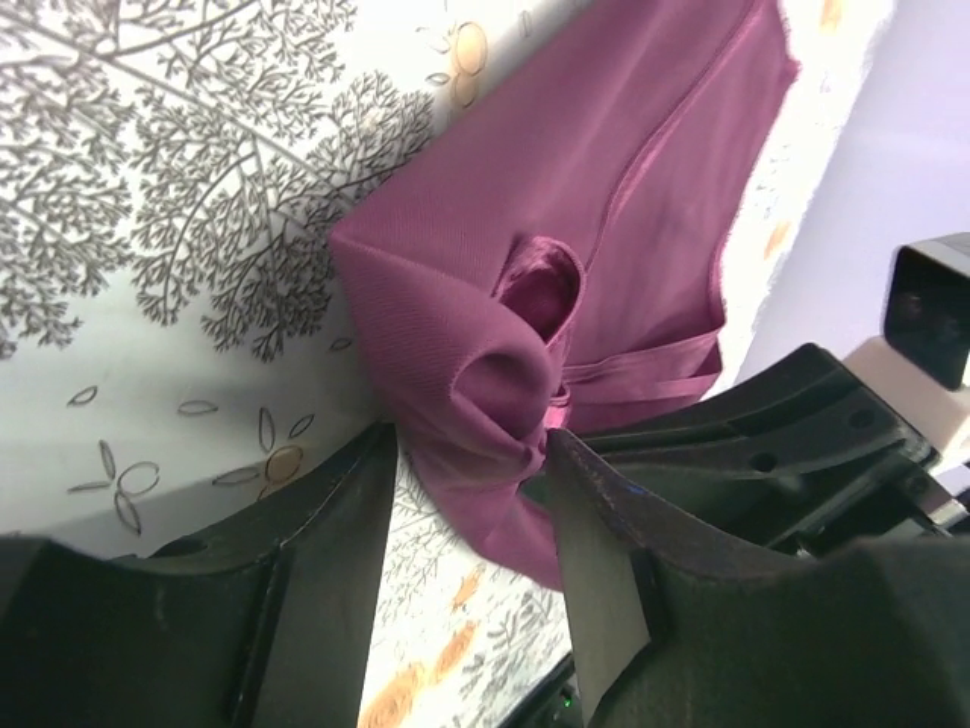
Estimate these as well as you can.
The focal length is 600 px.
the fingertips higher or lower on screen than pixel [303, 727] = Higher
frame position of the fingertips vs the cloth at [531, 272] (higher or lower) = Lower
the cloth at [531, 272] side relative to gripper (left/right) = Right
